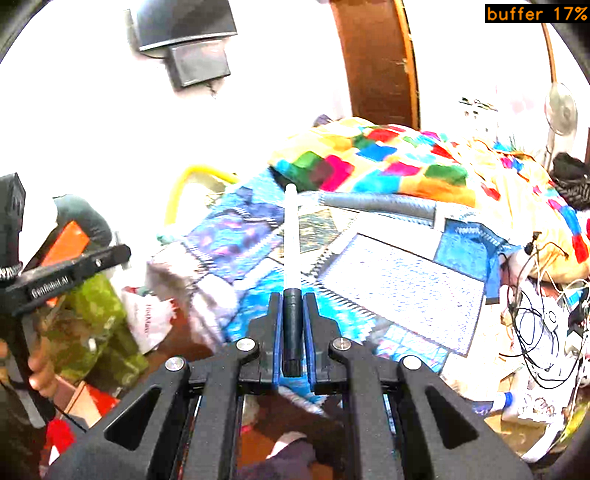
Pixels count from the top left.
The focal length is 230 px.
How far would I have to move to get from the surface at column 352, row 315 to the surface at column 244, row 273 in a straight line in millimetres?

245mm

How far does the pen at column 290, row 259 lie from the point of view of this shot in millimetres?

133mm

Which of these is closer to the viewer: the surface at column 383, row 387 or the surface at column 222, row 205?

the surface at column 383, row 387

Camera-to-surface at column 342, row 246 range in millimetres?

485mm

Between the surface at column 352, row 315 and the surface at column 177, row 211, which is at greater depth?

the surface at column 177, row 211

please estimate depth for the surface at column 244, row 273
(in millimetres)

488mm

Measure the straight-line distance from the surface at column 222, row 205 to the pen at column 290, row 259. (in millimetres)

691mm

